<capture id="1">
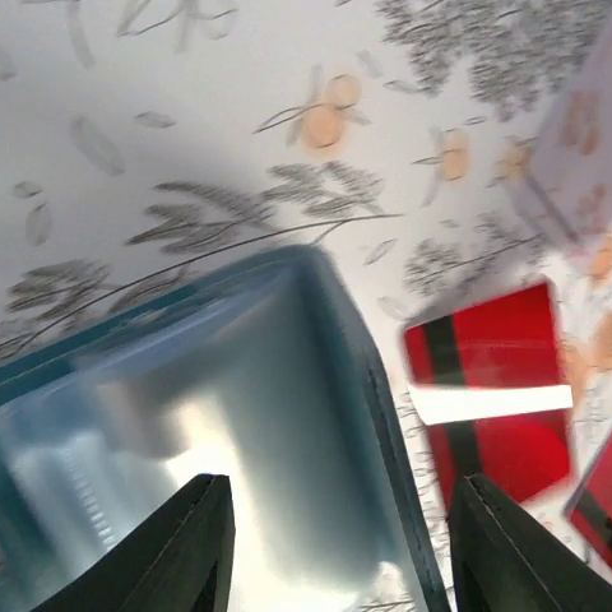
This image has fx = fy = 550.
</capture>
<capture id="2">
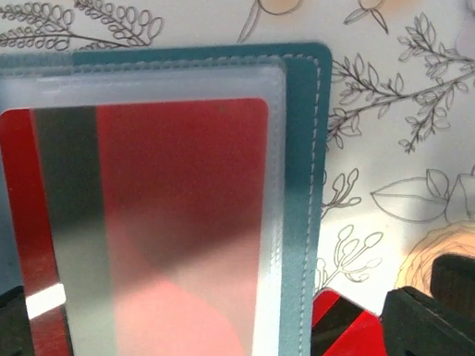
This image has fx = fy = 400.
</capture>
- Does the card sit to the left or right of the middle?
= left
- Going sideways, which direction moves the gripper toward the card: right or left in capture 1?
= right
